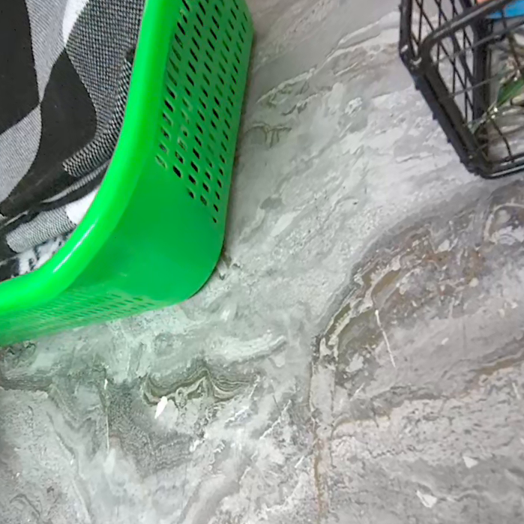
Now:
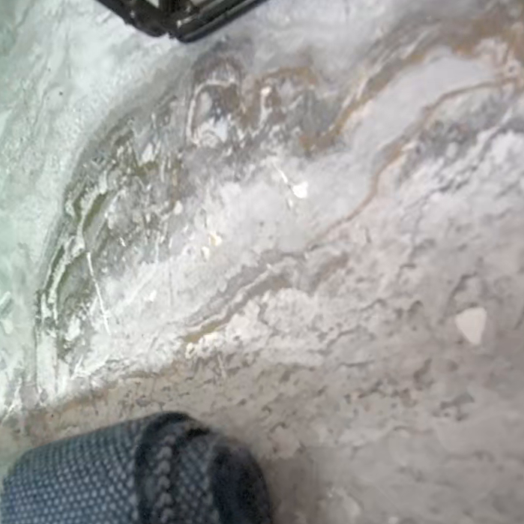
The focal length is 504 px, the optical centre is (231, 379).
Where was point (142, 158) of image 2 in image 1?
[438, 248]
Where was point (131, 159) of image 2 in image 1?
[427, 248]
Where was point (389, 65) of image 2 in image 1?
out of view
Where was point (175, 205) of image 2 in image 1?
[471, 280]
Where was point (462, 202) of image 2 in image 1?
out of view
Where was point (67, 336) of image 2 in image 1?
[348, 368]
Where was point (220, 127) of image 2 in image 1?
[518, 232]
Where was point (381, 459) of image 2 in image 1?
out of view
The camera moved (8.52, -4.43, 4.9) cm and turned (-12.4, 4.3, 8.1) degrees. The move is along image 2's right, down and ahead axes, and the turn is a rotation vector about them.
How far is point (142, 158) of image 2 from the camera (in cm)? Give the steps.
Match in image 1: (438, 248)
Lens distortion: small, but non-square pixels can throw off triangulation
Depth: about 14.7 cm
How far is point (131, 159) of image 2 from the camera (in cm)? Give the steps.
Match in image 1: (427, 248)
Lens distortion: small, but non-square pixels can throw off triangulation
Depth: about 15.0 cm
